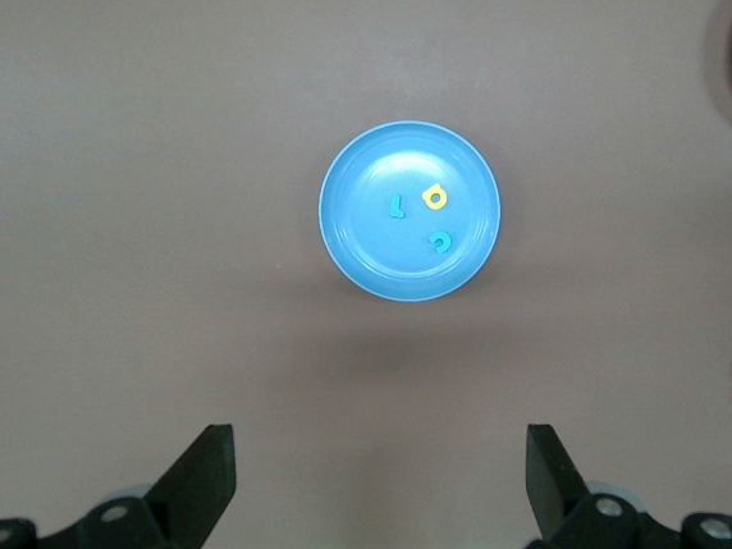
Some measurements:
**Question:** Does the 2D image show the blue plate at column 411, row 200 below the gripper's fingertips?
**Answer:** No

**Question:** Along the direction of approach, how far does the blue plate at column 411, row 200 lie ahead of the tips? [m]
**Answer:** 0.400

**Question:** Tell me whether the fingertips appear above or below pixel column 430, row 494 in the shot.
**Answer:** Above

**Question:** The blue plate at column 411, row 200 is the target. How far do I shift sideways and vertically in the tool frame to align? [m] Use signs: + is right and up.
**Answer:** 0.007, 0.080

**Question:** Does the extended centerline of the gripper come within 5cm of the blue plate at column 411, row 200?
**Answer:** No

